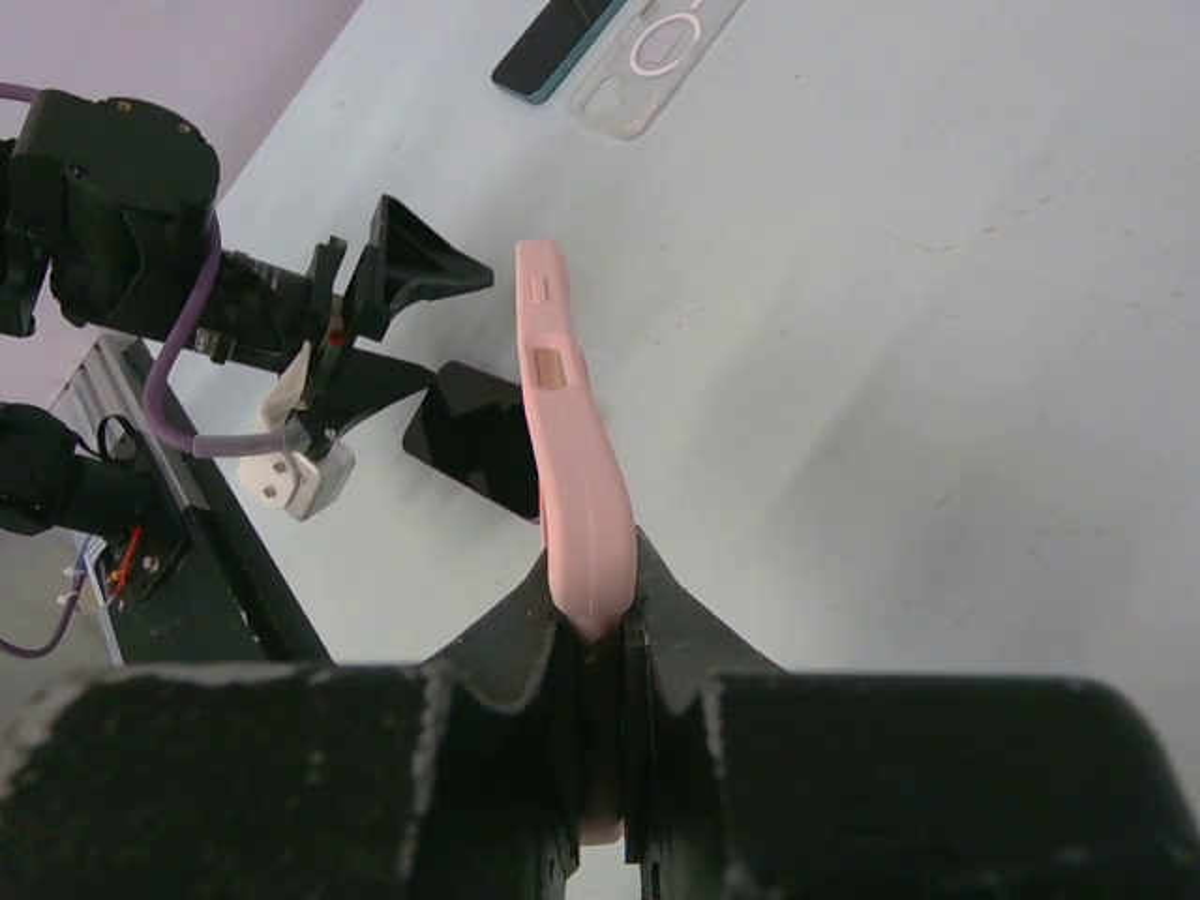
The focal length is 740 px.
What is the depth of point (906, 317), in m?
0.35
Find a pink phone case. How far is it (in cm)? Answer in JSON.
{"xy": [589, 535], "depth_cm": 10.2}
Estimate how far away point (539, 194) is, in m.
0.53
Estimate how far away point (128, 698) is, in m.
0.03
